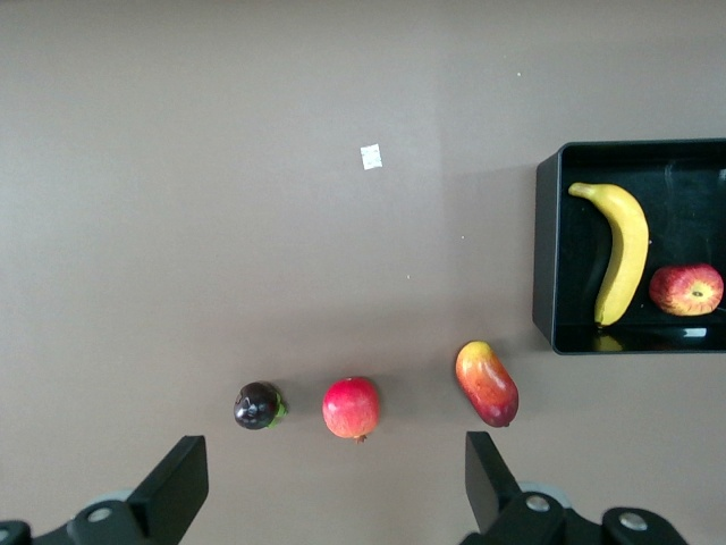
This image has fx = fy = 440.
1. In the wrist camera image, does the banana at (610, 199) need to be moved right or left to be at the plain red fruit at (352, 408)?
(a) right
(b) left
b
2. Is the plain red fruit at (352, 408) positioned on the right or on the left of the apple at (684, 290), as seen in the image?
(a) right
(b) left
b
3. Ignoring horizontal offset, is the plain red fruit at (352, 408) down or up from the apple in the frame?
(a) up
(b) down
b
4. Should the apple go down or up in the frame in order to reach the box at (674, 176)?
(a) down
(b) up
b
